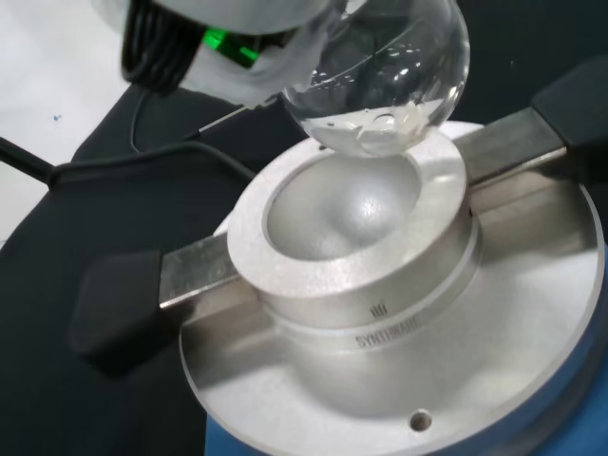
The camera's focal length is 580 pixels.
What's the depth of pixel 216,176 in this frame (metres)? 0.443 m
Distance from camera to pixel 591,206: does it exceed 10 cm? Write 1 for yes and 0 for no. 1
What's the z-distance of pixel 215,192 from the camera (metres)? 0.428 m
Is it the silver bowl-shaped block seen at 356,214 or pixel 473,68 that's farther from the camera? Pixel 473,68
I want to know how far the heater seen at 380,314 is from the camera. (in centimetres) 16.4 cm
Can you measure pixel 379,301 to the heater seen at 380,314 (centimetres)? 0.5 cm
